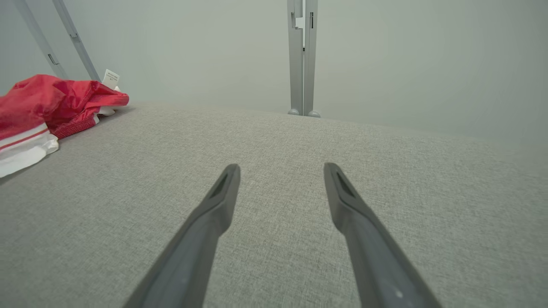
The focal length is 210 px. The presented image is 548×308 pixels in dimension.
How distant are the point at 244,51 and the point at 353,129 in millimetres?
482

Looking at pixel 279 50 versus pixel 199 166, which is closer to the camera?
pixel 199 166

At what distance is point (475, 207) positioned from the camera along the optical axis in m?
0.175

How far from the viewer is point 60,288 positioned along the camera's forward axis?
0.482 ft

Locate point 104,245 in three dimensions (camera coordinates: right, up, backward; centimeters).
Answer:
(-14.1, -7.7, -17.2)

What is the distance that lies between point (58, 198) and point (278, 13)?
584mm

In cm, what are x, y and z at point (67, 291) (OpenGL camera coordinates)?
(-15.0, -10.1, -14.5)

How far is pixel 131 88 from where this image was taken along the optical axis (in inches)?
37.50

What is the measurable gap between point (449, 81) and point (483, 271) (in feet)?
1.638

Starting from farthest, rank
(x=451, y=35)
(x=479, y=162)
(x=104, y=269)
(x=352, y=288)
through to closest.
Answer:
(x=451, y=35) → (x=479, y=162) → (x=104, y=269) → (x=352, y=288)

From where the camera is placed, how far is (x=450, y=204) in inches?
7.05

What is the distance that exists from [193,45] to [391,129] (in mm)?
677

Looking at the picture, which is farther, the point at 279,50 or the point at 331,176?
the point at 279,50

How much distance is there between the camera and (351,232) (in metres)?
0.076

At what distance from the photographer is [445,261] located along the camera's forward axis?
141mm

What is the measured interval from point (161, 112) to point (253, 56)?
0.354 m

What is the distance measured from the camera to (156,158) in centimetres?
26.6

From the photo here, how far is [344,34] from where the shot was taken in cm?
51.4

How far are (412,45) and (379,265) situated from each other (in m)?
0.569

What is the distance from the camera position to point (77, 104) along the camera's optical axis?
0.361 m

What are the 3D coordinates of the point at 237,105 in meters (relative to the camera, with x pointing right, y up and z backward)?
(-0.130, 0.170, -0.764)

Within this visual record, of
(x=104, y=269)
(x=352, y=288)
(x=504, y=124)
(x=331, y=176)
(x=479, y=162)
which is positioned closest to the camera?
(x=331, y=176)

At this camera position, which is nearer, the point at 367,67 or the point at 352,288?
the point at 352,288
